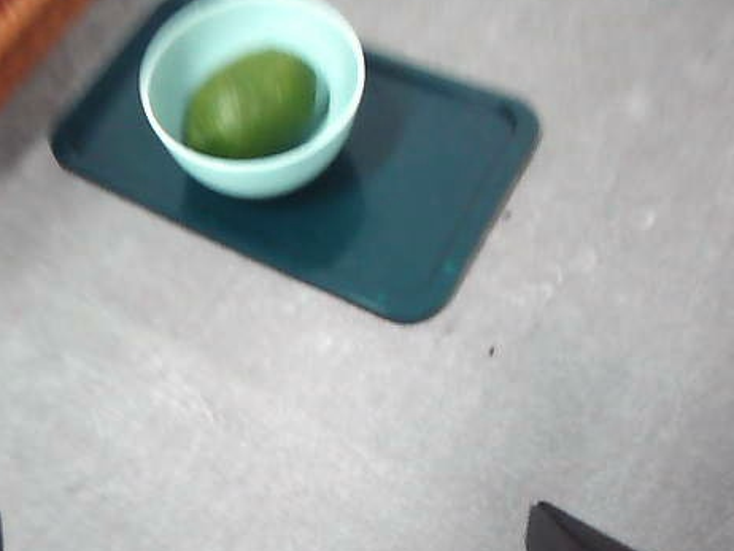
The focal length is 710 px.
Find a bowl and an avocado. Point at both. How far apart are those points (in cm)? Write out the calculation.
Bowl: at (169, 57), depth ≈ 39.5 cm
Avocado: at (251, 105), depth ≈ 38.2 cm
Gap across the image ≈ 5.5 cm
Depth gap = 39.5 - 38.2 = 1.3 cm
Total distance = √(gap across the image² + depth gap²) = √(5.5² + 1.3²) = 5.7 cm
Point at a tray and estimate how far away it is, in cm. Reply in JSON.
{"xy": [442, 184], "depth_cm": 41.3}
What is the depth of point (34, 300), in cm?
41.1
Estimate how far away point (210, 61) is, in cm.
41.3
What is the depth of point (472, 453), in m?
0.35
